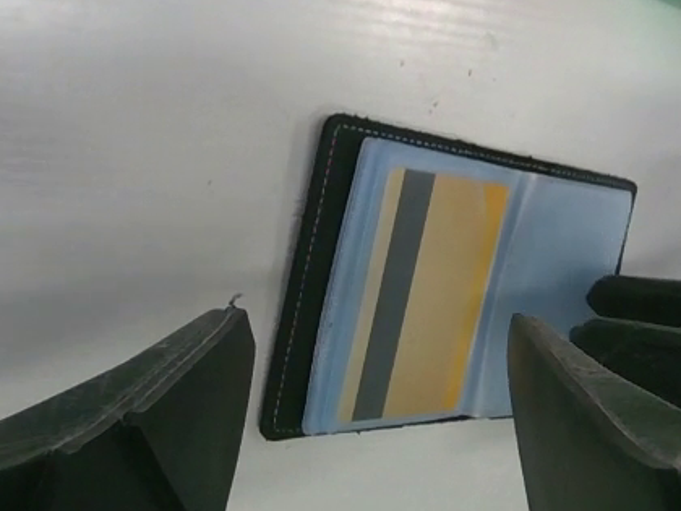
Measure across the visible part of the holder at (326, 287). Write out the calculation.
Physical span ≈ 10.0 cm
Edge pixels: (418, 424), (482, 147)
Span in the image = √((482 - 418)² + (424 - 147)²) = 284 px
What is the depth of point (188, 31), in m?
0.178
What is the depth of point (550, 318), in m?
0.282
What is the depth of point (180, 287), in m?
0.193
